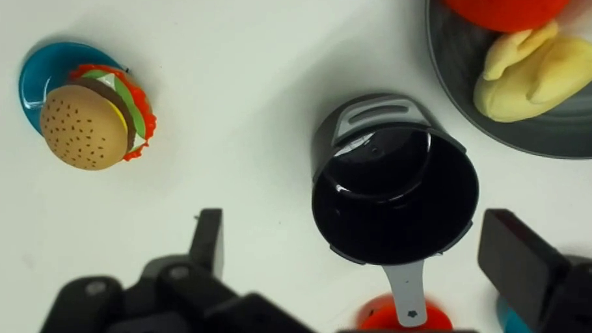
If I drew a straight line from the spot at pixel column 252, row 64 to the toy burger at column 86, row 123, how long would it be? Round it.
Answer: They're about 5 inches apart.
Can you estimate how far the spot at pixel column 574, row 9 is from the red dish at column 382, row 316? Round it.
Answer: That's roughly 12 inches.
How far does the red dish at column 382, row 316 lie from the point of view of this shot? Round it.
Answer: Estimated at 19 inches.
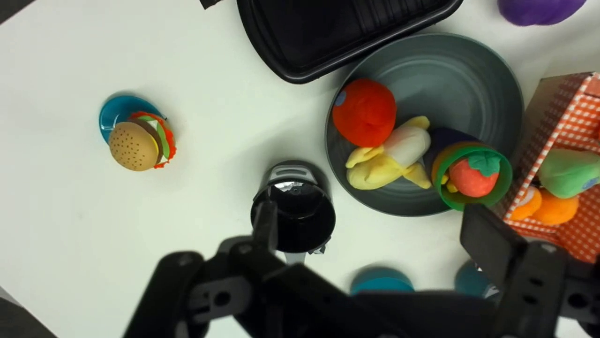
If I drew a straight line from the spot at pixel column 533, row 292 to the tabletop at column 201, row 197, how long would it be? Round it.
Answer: They're about 20 inches apart.
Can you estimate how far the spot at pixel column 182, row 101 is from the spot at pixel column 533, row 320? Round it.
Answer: That's roughly 18 inches.
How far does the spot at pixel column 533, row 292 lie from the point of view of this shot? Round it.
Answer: Estimated at 3 inches.
